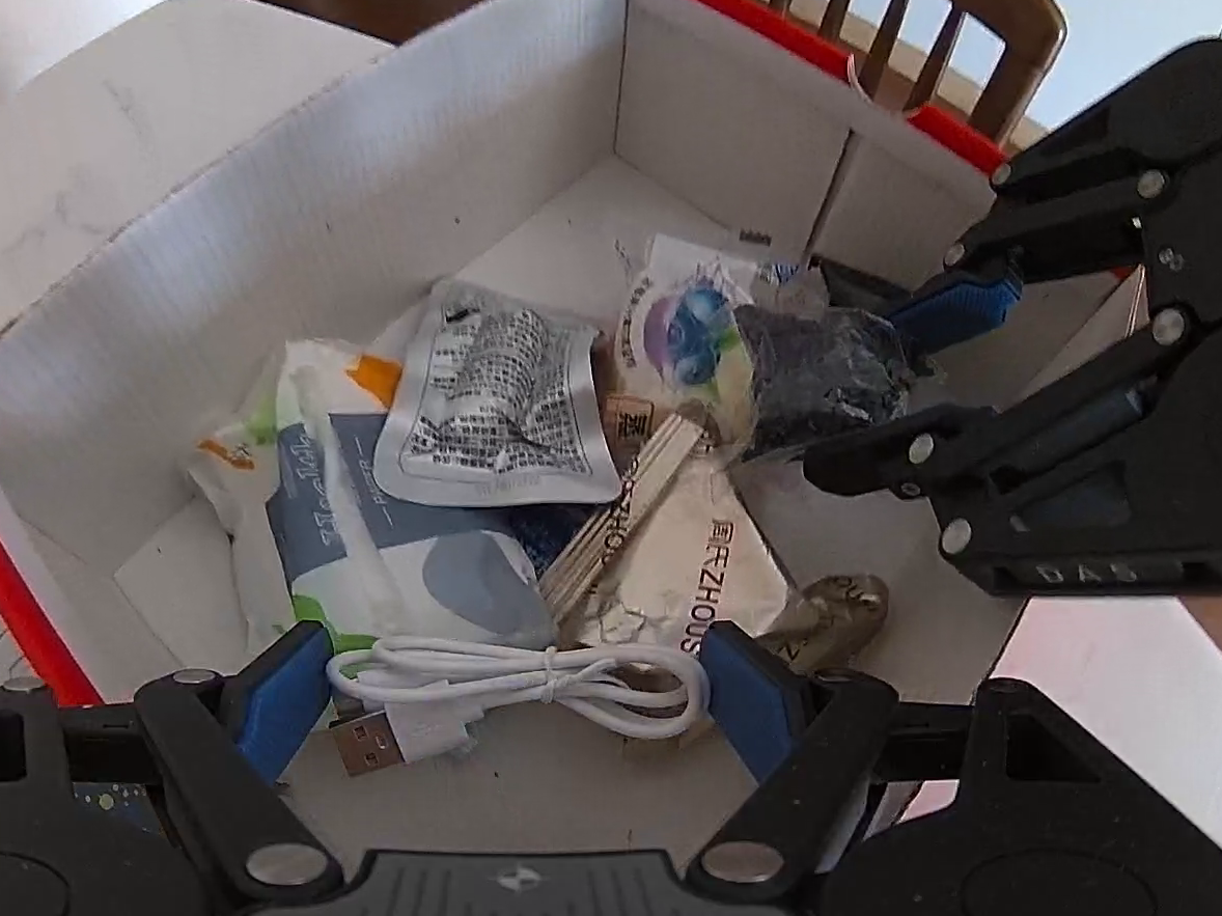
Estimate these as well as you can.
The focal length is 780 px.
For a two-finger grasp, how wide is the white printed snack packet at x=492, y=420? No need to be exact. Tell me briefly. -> Approximately 7 centimeters.
